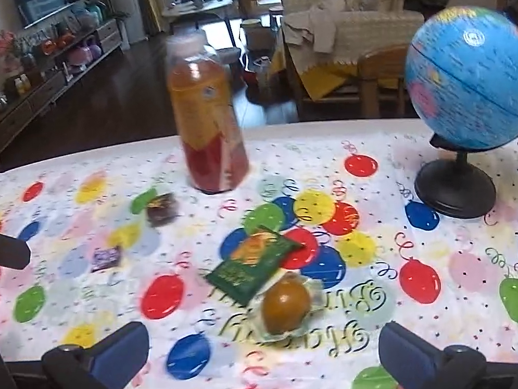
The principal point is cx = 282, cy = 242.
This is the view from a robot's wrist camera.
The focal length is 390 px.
**Question:** Where in 3D space is the round brown snack, relative to the camera? Use the camera axes x right, y up, z backward and give the answer in centimetres.
**Answer:** (1.6, -5.1, -29.8)

**Question:** Please provide the camera-relative position of the green packet as an (x, y, z) triple in centimetres, using the convention x right, y up, z backward.
**Answer:** (-0.9, -2.6, -35.1)

**Question:** What is the 3D position of the tall juice bottle relative to the camera, given as x, y, z in centimetres with axes x right, y up, z backward?
**Answer:** (-5.7, 11.5, -39.7)

